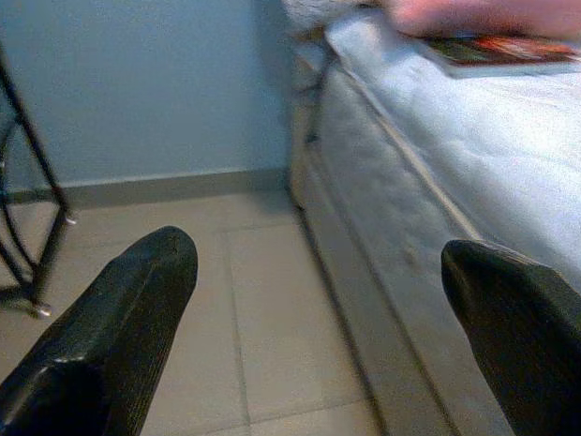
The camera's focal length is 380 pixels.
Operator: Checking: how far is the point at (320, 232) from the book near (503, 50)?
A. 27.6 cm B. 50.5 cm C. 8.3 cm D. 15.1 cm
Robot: B. 50.5 cm
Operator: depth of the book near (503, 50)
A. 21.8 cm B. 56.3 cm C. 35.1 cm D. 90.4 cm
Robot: B. 56.3 cm
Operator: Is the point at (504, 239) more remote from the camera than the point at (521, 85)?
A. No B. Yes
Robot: A. No
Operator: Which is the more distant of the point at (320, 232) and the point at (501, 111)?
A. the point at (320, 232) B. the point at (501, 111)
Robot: A. the point at (320, 232)
